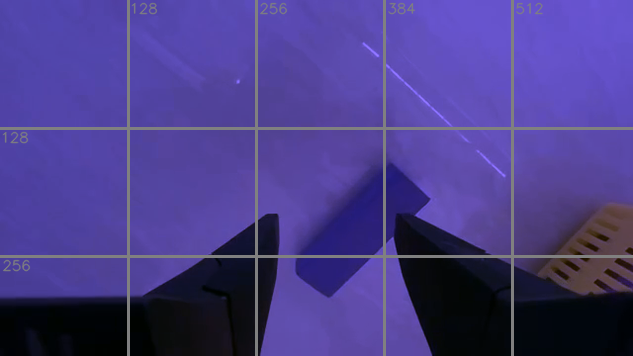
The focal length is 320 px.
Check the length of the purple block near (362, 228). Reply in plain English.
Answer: Best guess, 74 mm.
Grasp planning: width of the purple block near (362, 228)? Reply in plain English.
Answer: I'd put it at 30 mm.
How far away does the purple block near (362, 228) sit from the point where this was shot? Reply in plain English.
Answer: I'd say 161 mm.
